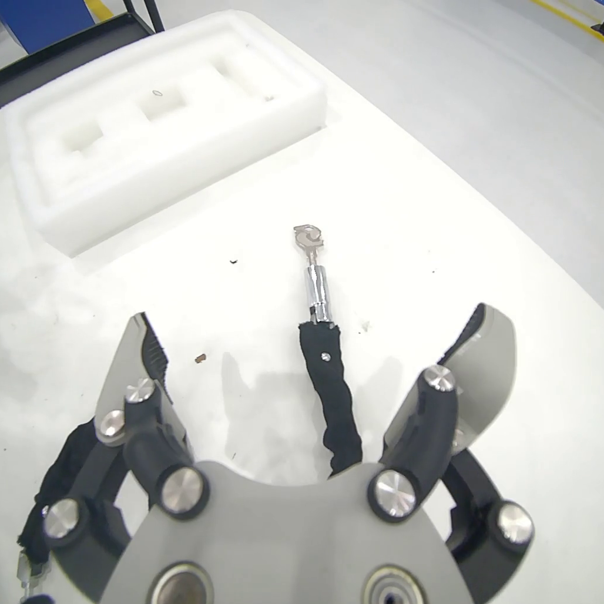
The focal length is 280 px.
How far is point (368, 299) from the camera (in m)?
0.236
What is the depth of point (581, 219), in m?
0.954
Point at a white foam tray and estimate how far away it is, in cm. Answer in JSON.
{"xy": [166, 115], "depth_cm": 28.0}
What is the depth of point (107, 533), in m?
0.066
